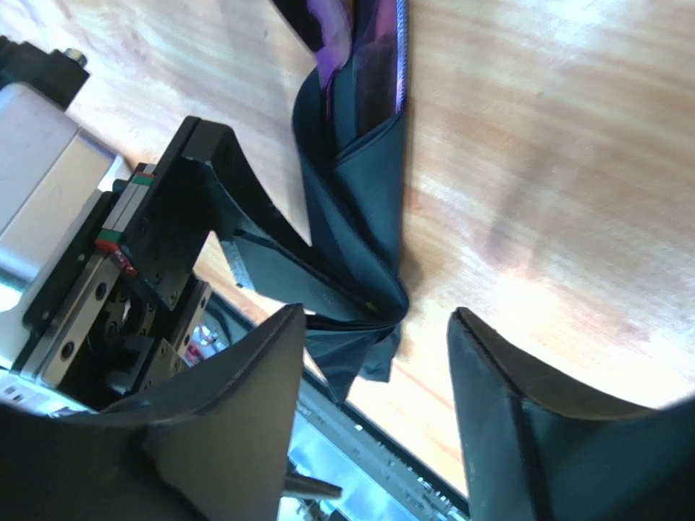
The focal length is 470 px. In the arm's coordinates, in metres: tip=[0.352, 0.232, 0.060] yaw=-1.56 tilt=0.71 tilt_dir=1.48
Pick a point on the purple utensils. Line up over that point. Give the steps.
Purple utensils: at (394, 43)
Spot straight below the gripper: (455, 235)
Error right in the image ≈ -0.027 m
Error up in the image ≈ 0.064 m
Image right, in the arm's axes = (cos(yaw), sin(yaw)) = (cos(-1.56), sin(-1.56)) = (0.011, -1.000)
Image up, in the arm's axes = (-sin(yaw), cos(yaw)) = (1.000, 0.011)
Move = error right * image right + error up * image up = -0.027 * (0.011, -1.000) + 0.064 * (1.000, 0.011) = (0.064, 0.028) m
Target = tip + move = (0.352, 0.232) + (0.064, 0.028) = (0.416, 0.260) m
Length of the move = sqrt(0.064^2 + 0.028^2) = 0.070 m
Already lined up (within 0.02 m)? 0.070 >= 0.02, so no
